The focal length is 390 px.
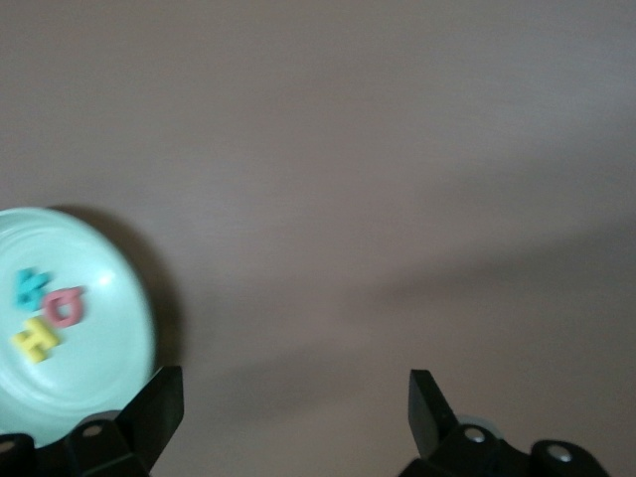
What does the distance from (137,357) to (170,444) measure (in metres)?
0.09

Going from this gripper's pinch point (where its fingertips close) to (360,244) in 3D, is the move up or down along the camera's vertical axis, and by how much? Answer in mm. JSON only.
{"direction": "up", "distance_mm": 61}

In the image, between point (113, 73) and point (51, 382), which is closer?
point (113, 73)

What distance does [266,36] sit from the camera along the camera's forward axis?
28.0 cm

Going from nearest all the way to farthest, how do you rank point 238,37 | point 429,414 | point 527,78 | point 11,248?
point 429,414
point 527,78
point 238,37
point 11,248

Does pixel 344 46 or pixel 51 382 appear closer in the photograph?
pixel 344 46

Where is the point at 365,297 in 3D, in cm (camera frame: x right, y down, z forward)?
(3.3, 4.1, 29.1)

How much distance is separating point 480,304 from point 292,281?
0.14m

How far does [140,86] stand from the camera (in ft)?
0.97

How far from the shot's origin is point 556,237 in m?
0.27

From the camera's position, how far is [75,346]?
32.2cm

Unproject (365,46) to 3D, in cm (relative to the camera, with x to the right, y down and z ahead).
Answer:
(3.1, -13.9, 27.1)

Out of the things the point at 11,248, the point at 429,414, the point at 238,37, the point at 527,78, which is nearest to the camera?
the point at 429,414

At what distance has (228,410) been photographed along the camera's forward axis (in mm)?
316

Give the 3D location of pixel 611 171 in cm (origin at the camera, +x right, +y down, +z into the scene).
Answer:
(19.7, -4.8, 25.9)

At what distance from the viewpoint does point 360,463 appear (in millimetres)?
306

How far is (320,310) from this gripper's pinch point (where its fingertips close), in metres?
0.13

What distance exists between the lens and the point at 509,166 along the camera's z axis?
0.27 metres

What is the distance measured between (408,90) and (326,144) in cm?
6.9

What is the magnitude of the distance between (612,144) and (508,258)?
10.1 cm

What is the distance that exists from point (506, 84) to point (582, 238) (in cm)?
11.9

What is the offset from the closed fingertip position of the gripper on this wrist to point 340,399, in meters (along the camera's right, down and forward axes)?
(0.025, 0.061, 0.138)

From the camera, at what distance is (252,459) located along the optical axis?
1.045 feet

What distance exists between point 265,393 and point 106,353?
0.14 m

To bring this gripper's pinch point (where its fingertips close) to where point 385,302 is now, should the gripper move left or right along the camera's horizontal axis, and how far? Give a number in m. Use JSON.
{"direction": "right", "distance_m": 0.058}

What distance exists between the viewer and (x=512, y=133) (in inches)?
10.40
